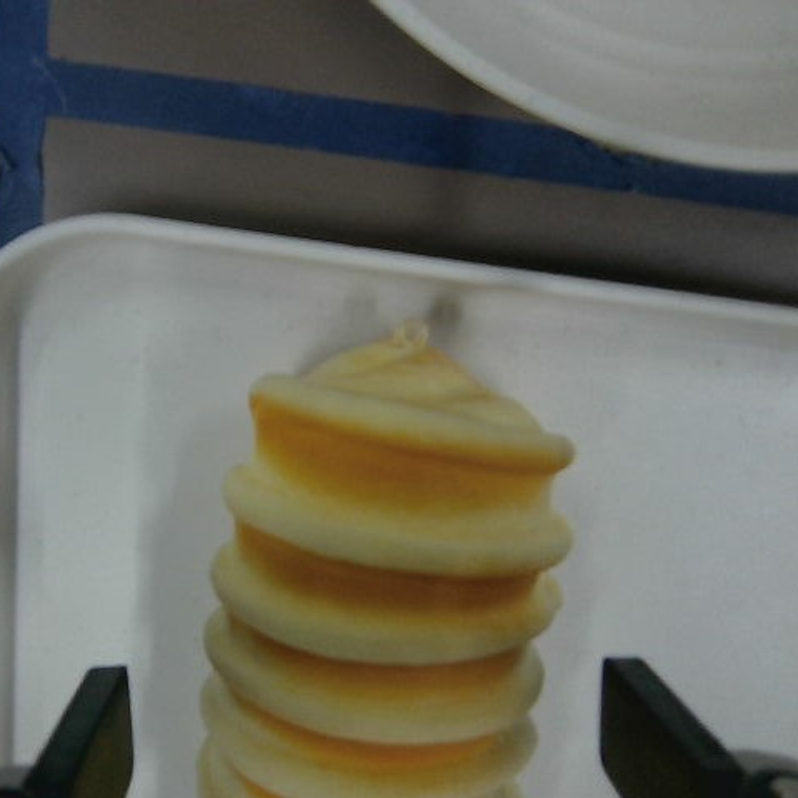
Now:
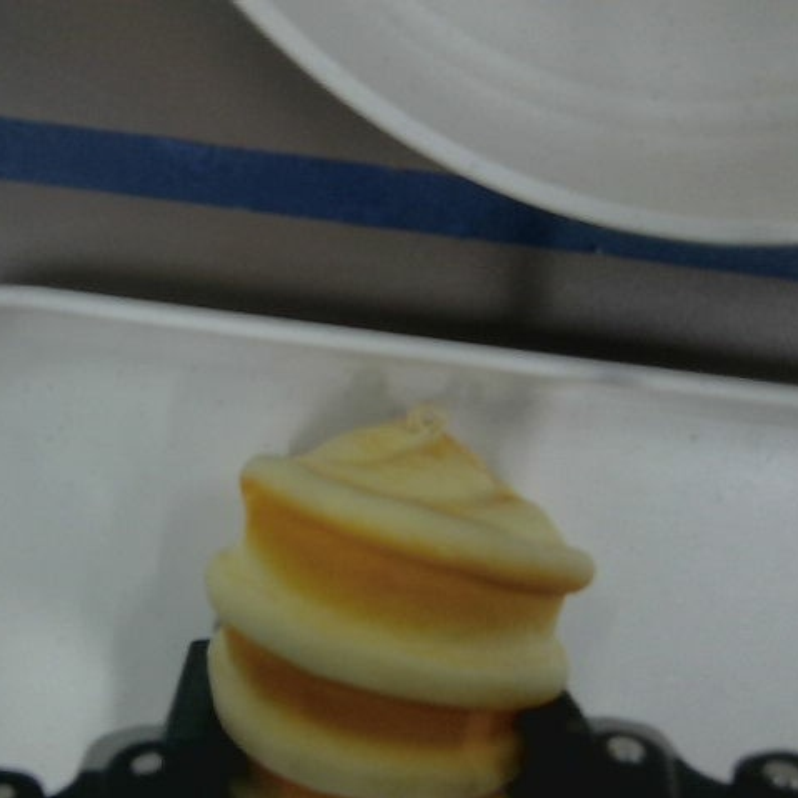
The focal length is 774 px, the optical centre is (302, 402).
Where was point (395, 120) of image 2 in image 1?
[463, 57]
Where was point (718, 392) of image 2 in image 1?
[742, 314]
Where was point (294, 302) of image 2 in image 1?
[357, 235]
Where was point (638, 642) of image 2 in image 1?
[666, 554]
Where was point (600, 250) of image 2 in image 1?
[635, 189]
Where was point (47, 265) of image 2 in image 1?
[137, 201]
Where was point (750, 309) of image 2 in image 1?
[771, 243]
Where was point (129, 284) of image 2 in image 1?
[210, 218]
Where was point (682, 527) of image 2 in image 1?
[707, 446]
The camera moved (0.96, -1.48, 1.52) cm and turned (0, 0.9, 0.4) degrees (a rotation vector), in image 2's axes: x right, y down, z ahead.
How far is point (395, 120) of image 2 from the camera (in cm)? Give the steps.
Same point in image 1: (463, 57)
Lens distortion: small
Without the rotation = (463, 57) rotated by (0, -0.9, -0.4) degrees = (448, 57)
Shift in y = 57 − 120 = -63 px
Pixels from centre = 57 − 402 = -345 px
Depth = (focal length × move down − pixels from centre × move ahead) ÷ shift = (774 × (-1.48) − (-345) × 1.52) ÷ (-63) = (-1145.52 − (-524.4)) ÷ (-63) = -621.12 ÷ (-63) = 9.9 cm
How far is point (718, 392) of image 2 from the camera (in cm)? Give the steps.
Same point in image 1: (742, 314)
Lens distortion: small
Without the rotation = (742, 314) rotated by (0, -0.9, -0.4) degrees = (725, 312)
Shift in y = 312 − 392 = -80 px
Pixels from centre = 312 − 402 = -90 px
Depth = (focal length × move down − pixels from centre × move ahead) ÷ shift = (774 × (-1.48) − (-90) × 1.52) ÷ (-80) = (-1145.52 − (-136.8)) ÷ (-80) = -1008.72 ÷ (-80) = 12.6 cm
